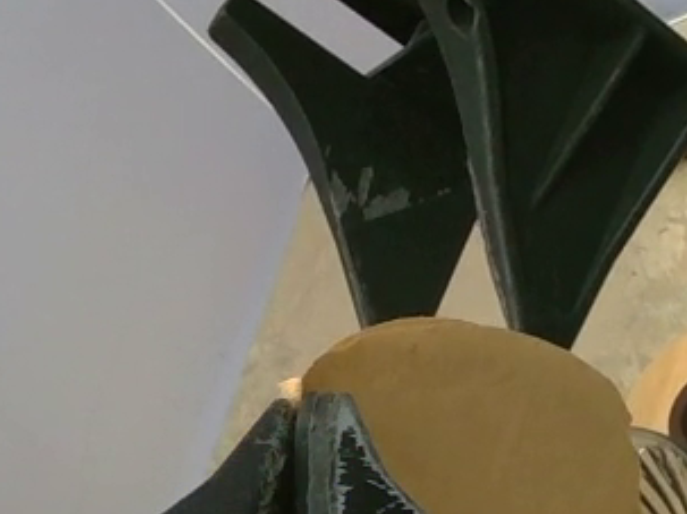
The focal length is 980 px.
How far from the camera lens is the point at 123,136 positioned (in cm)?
86.6

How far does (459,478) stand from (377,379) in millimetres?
24

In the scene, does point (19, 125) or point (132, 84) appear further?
point (132, 84)

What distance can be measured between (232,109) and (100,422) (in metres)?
0.35

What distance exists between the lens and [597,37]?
22.3 cm

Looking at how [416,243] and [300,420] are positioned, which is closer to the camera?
[300,420]

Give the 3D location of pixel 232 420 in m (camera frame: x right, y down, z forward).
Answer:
(-0.095, 0.140, 0.837)

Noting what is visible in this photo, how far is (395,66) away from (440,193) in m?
0.04

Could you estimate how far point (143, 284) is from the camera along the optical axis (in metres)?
0.84

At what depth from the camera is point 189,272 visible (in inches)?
34.52

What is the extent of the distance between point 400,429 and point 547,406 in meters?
0.04

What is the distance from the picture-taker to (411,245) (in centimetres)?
29.5

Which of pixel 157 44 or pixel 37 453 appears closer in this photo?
pixel 37 453

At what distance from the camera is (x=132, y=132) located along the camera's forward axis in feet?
2.87

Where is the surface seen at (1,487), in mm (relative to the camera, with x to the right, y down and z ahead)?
(-244, 164, 697)

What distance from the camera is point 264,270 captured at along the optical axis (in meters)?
0.94

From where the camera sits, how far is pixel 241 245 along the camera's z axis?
0.93 metres

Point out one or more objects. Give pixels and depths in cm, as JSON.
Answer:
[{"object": "filter", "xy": [513, 463], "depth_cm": 17.6}]
